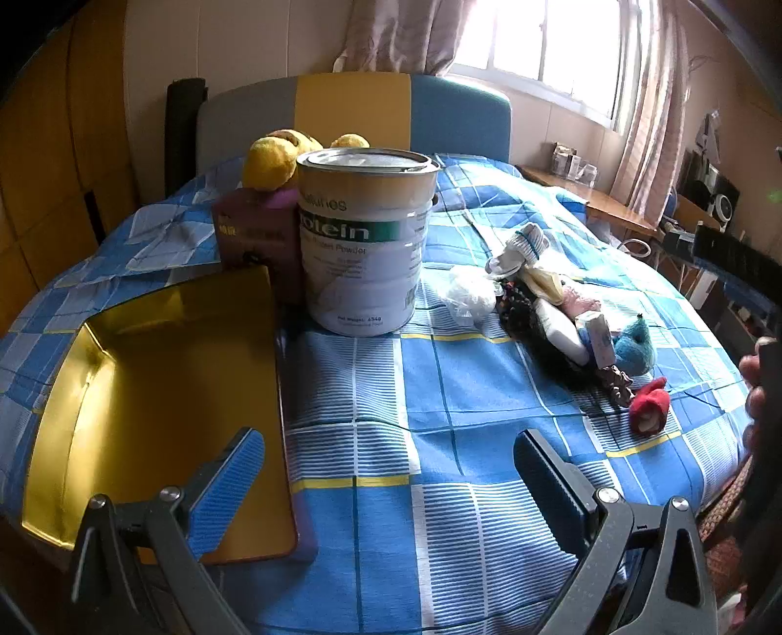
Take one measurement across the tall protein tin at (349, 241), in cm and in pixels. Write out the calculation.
Real span: about 11.1 cm
Endpoints: (300, 241), (424, 243)
Apparent span = sqrt((424 - 300)^2 + (243 - 241)^2) = 124 px
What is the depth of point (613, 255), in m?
0.536
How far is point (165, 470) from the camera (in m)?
0.178
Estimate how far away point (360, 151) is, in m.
0.255
